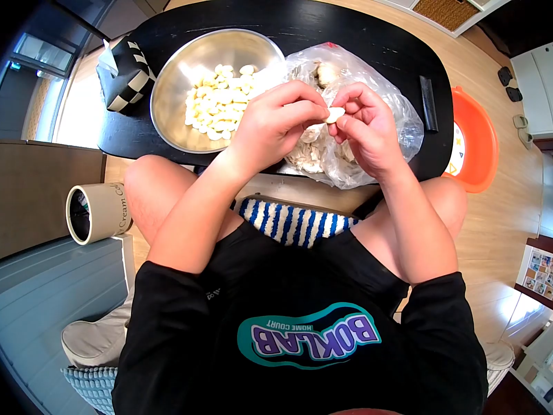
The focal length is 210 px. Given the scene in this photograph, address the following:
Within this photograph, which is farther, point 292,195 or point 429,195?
point 292,195

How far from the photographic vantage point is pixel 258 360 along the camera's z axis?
0.612 ft

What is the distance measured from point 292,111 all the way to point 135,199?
292 mm

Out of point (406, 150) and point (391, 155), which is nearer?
point (391, 155)

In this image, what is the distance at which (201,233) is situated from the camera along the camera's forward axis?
0.271m

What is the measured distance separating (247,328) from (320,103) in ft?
0.908

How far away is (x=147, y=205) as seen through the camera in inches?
12.12

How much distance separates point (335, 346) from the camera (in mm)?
228

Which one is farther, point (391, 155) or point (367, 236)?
point (367, 236)

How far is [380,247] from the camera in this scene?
0.362m

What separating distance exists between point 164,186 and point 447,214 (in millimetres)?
490

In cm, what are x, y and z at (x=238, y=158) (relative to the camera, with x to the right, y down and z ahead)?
(-4.4, -5.6, 24.0)

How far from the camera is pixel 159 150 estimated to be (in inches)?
16.00

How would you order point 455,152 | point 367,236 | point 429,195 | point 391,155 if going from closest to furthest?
point 391,155, point 429,195, point 367,236, point 455,152

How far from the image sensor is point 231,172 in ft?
0.810

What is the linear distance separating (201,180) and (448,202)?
410 mm

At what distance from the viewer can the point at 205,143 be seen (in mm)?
416

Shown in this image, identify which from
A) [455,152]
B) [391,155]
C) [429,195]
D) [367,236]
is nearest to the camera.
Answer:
[391,155]

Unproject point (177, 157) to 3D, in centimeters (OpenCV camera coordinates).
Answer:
(-21.6, -11.0, 41.8)

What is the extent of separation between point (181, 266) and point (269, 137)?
207mm

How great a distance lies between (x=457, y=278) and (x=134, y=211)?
0.563 metres

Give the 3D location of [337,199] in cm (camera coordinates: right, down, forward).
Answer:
(23.4, -3.0, 79.4)

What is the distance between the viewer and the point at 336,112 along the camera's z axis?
0.224 metres
